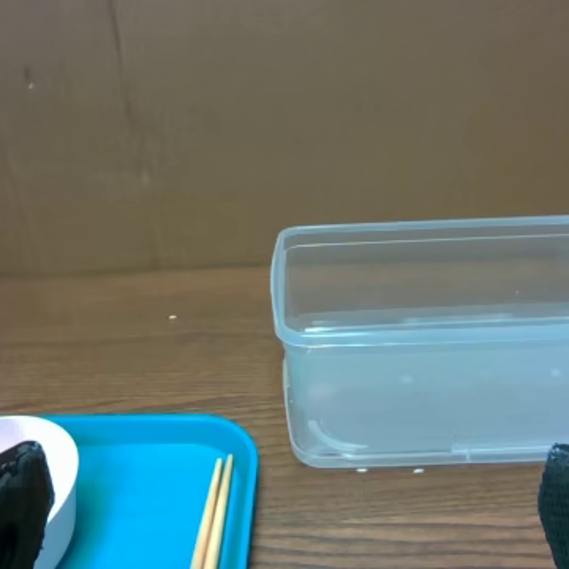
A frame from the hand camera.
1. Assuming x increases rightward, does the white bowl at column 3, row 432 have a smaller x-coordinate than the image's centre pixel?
yes
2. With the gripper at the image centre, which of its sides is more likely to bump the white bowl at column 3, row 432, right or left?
left
